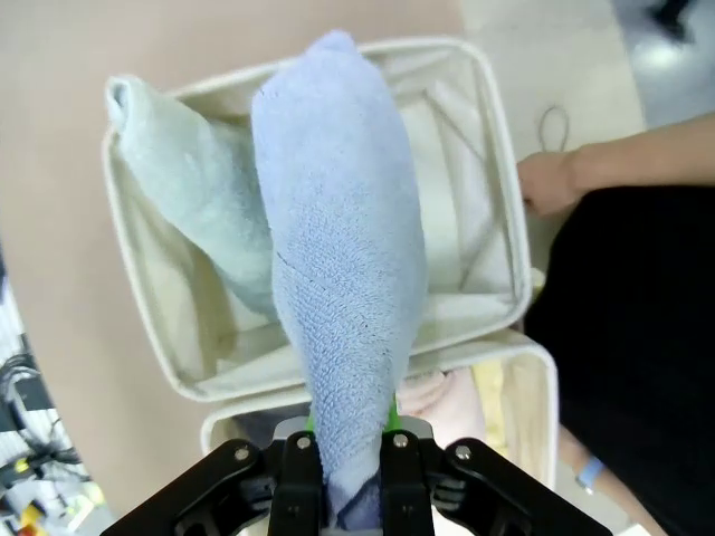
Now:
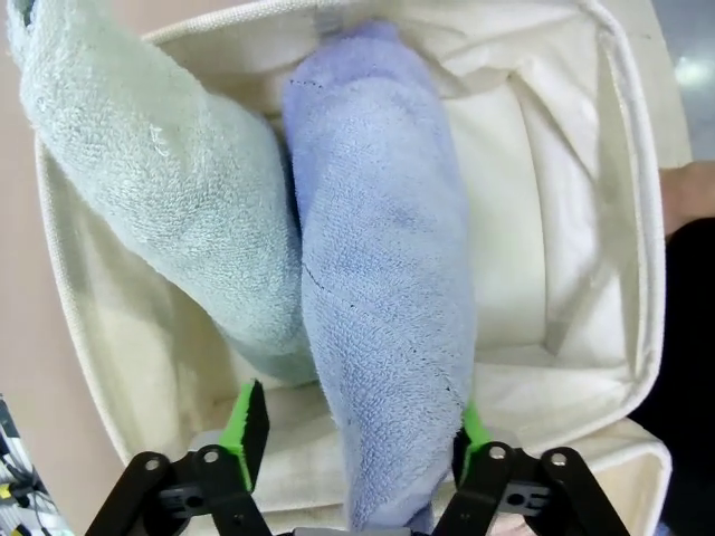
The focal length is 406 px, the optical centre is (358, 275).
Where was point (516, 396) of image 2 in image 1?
[425, 312]
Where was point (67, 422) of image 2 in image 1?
[93, 374]
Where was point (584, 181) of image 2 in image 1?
[479, 163]
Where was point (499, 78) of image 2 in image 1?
[415, 95]
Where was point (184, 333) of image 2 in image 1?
[198, 282]
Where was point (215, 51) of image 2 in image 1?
[218, 95]
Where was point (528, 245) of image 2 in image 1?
[443, 212]
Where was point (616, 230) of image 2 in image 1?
[498, 197]
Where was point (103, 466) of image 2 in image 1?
[123, 409]
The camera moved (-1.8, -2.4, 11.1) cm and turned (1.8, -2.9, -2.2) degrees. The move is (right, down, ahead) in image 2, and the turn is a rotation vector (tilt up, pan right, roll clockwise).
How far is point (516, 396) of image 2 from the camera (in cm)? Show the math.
Same point in image 1: (425, 312)
Lens distortion: too large to triangulate
Depth ≈ 19.9 cm
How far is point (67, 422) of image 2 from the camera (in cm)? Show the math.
Same point in image 1: (93, 374)
Lens distortion: too large to triangulate
Depth ≈ 30.4 cm
